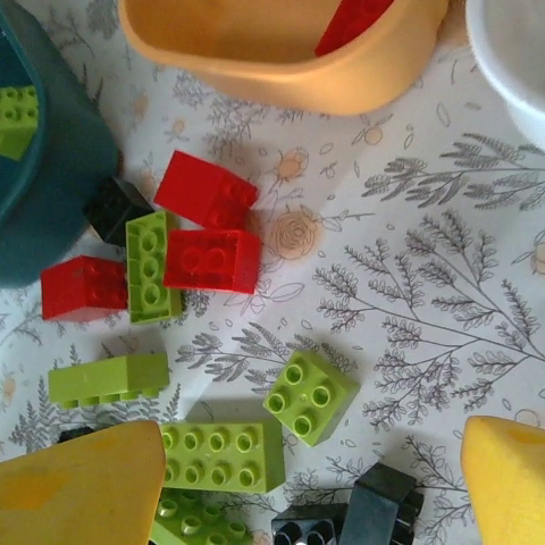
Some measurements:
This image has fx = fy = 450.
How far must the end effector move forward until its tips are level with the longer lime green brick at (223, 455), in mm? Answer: About 88 mm
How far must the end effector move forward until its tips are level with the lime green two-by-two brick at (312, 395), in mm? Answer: About 85 mm
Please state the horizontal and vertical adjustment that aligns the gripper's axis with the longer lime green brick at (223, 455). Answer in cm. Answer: 4.2 cm left; 10.1 cm down
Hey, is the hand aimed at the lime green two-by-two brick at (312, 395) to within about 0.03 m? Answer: No
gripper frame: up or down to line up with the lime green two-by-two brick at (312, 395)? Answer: Down
